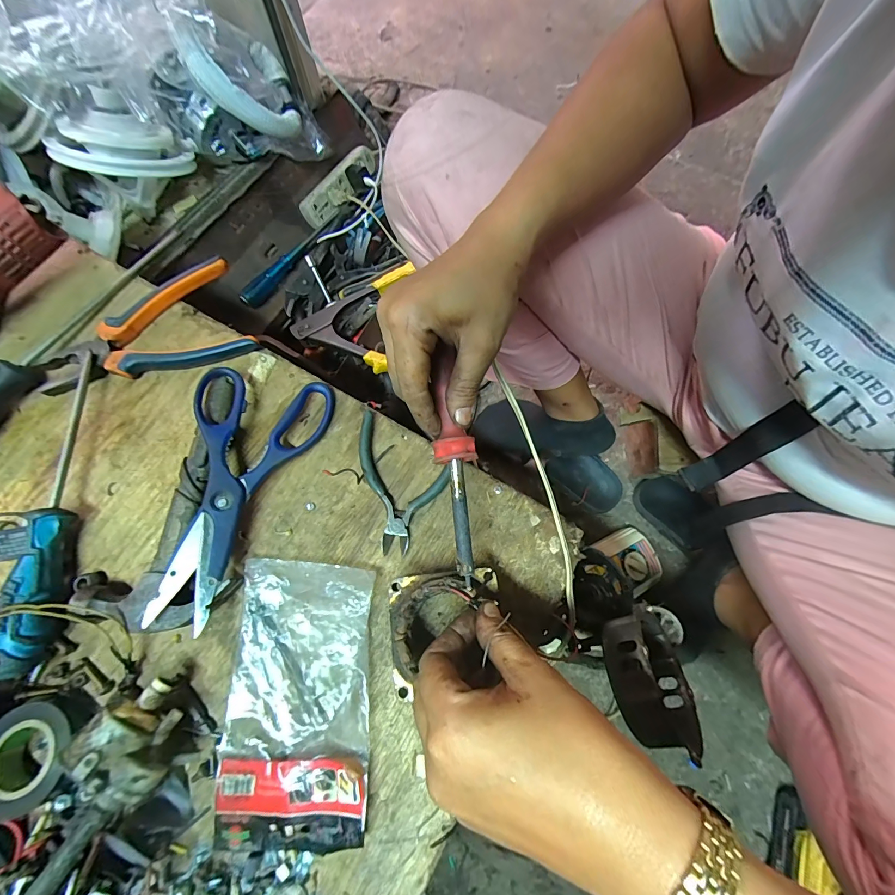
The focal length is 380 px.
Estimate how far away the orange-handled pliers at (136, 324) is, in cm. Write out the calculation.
Edges: (52, 395), (244, 336)
True span across the line of sight ≈ 18.5 cm
Span in pixels = √((244 − 52)² + (395 − 336)²) = 201 px
Depth = focal length × true span / span in pixels = 380 × 18.5 / 201 = 35.0 cm
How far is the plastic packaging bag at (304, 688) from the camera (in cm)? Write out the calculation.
Edges: (300, 560), (289, 848)
True span across the line of sight ≈ 20.0 cm
Span in pixels = √((300 − 289)² + (848 − 560)²) = 288 px
Depth = focal length × true span / span in pixels = 380 × 20.0 / 288 = 26.4 cm
